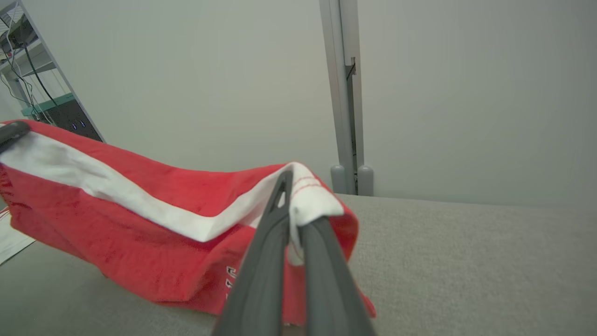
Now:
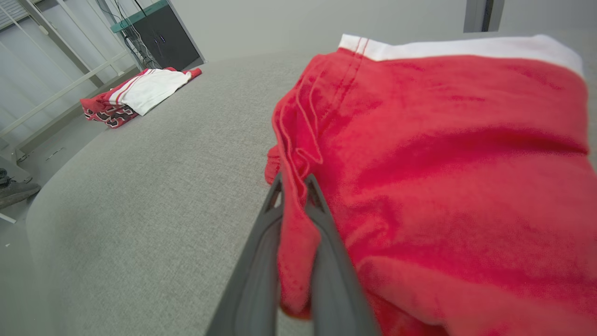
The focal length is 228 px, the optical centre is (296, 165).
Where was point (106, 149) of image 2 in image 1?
out of view
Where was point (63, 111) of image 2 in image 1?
out of view
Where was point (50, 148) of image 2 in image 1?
out of view
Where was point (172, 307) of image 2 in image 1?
out of view
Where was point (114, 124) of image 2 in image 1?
out of view
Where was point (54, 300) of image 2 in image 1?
out of view
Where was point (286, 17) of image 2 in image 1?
[196, 134]
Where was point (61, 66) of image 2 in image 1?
out of view
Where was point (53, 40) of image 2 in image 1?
out of view
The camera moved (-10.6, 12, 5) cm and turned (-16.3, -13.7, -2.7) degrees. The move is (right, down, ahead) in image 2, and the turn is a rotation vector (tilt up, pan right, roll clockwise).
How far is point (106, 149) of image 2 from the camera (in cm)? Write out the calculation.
Same point in image 1: out of view, so can't triangulate
Depth ≈ 35.4 cm
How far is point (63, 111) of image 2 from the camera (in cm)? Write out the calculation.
Same point in image 1: out of view, so can't triangulate
Depth ≈ 235.6 cm
